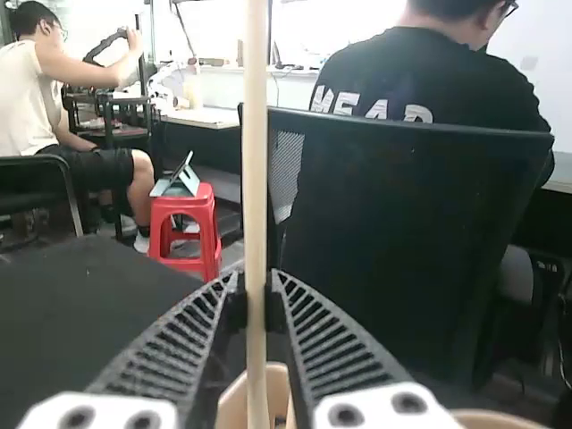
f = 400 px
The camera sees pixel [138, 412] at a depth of 0.071 m.
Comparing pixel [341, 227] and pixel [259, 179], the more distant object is pixel [341, 227].
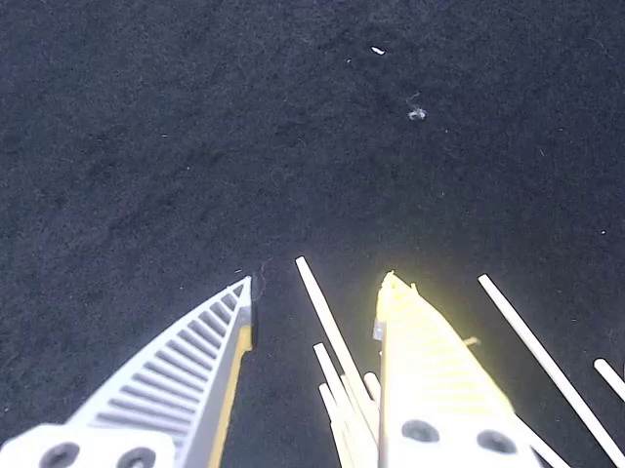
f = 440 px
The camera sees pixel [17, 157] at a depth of 0.200 m.
